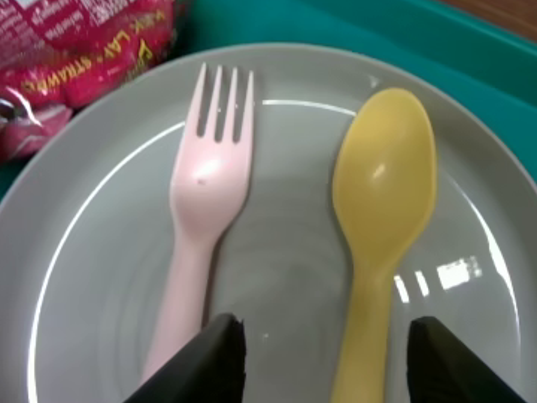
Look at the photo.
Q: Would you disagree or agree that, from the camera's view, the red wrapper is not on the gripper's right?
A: agree
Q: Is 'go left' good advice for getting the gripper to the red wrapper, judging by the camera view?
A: yes
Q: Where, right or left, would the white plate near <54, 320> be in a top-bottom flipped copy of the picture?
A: left
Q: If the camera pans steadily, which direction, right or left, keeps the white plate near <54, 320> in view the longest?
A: left
